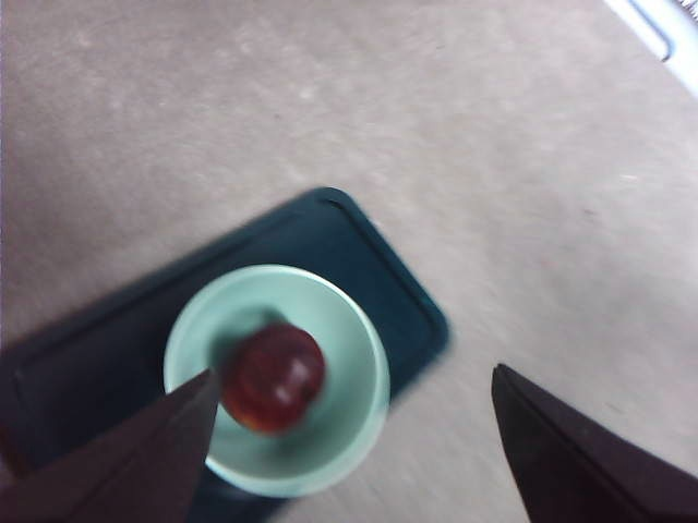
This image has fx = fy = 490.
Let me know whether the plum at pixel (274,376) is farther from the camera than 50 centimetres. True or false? False.
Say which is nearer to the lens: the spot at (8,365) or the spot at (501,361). spot at (8,365)
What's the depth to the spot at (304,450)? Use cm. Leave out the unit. 29.6
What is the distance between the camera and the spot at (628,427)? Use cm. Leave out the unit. 41.8
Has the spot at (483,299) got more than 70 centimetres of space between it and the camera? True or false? False.
